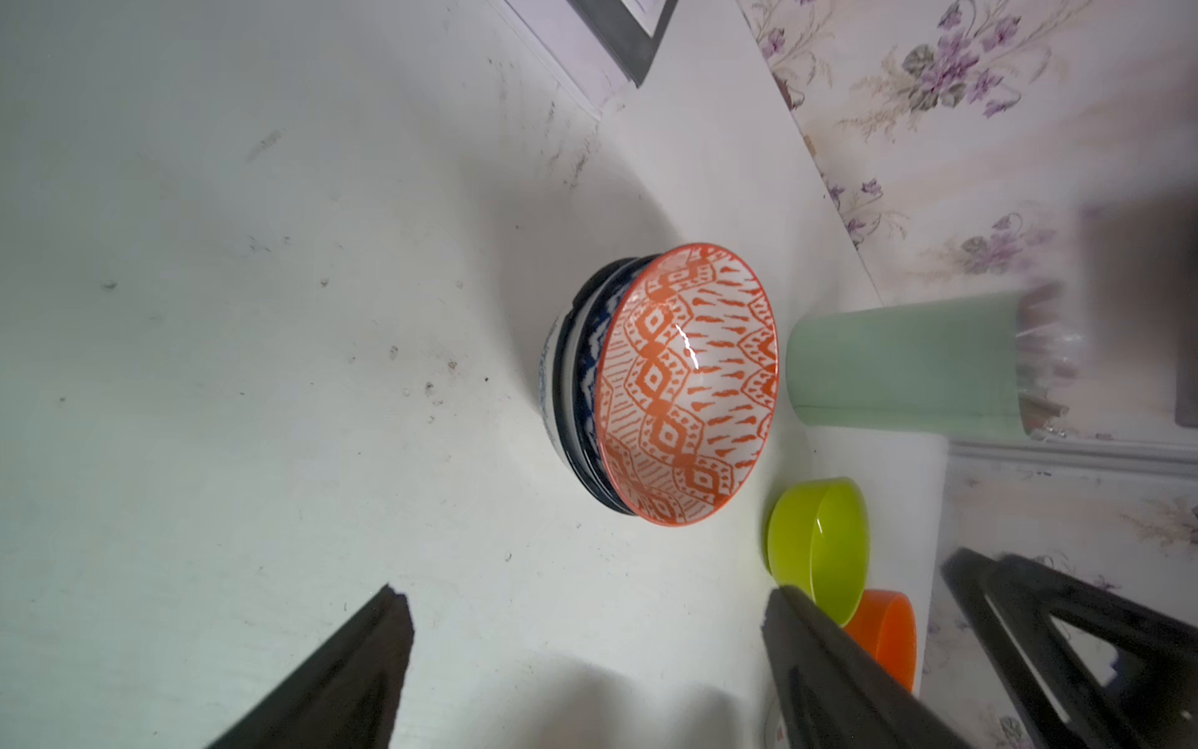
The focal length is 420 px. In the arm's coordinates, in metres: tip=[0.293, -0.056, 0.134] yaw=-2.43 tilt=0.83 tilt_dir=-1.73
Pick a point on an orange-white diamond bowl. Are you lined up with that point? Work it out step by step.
Orange-white diamond bowl: pixel (687, 383)
Going straight down, the gripper lands at: (415, 494)
Gap right in the picture: about 0.131 m
Gap up in the picture: about 0.047 m
Picture right, in the arm's axes = (cos(yaw), sin(yaw)) = (cos(-2.43), sin(-2.43)) = (-0.757, -0.653)
Picture up, in the arm's axes = (-sin(yaw), cos(yaw)) = (0.653, -0.757)
Move = gap right * picture right + gap up * picture up = 0.131 * (-0.757, -0.653) + 0.047 * (0.653, -0.757) = (-0.068, -0.121) m
New position = tip + move = (0.293, -0.056) + (-0.068, -0.121) = (0.225, -0.177) m
Distance to move = sqrt((-0.068)^2 + (-0.121)^2) = 0.139 m
Lined up (within 0.02 m)? 0.139 >= 0.02, so no
